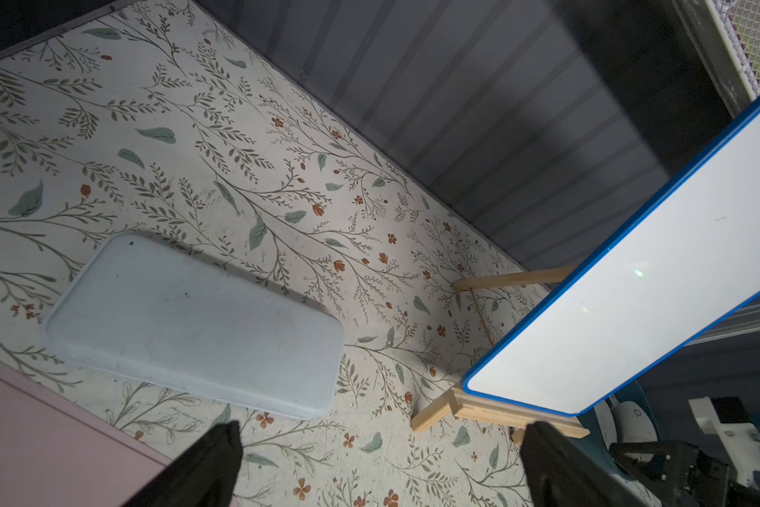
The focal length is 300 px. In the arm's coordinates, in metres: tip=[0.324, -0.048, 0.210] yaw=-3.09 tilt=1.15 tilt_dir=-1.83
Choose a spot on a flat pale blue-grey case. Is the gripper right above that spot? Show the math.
Flat pale blue-grey case: pixel (195, 325)
Spot straight below the gripper: (237, 462)
Gap right in the picture ≈ -0.057 m
Gap up in the picture ≈ 0.081 m
Picture right, in the arm's axes = (cos(yaw), sin(yaw)) = (cos(-3.09), sin(-3.09)) = (-0.999, -0.052)
Picture up, in the arm's axes = (-sin(yaw), cos(yaw)) = (0.052, -0.999)
Move = gap right × picture right + gap up × picture up = -0.057 × (-0.999, -0.052) + 0.081 × (0.052, -0.999) = (0.061, -0.078) m
Target = tip + move = (0.324, -0.048) + (0.061, -0.078) = (0.385, -0.126) m
Distance to move = √(0.061² + (-0.078)²) = 0.099 m
Lined up (within 0.02 m)? 0.099 ≥ 0.02, so no
